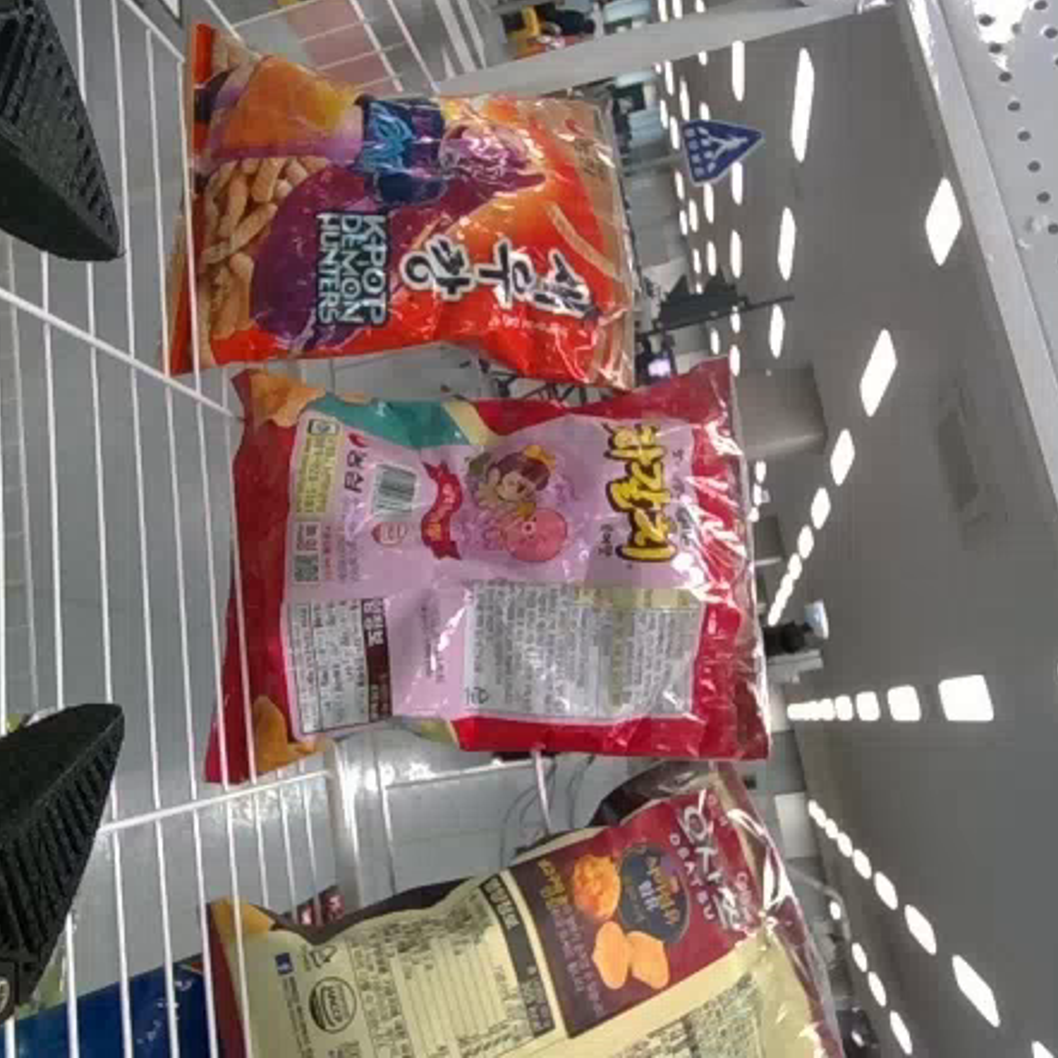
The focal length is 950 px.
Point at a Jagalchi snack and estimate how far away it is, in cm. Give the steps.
Pixel: (503, 568)
Edge pixels: (238, 576), (747, 557)
Apparent size = sqrt((747 - 238)^2 + (576 - 557)^2) = 509 px
Real size ≈ 21.9 cm
Depth = focal length * real size / apparent size = 950 * 21.9 / 509 = 40.9 cm
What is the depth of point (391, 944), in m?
0.340
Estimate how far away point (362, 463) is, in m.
0.400
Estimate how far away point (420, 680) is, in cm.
38.7
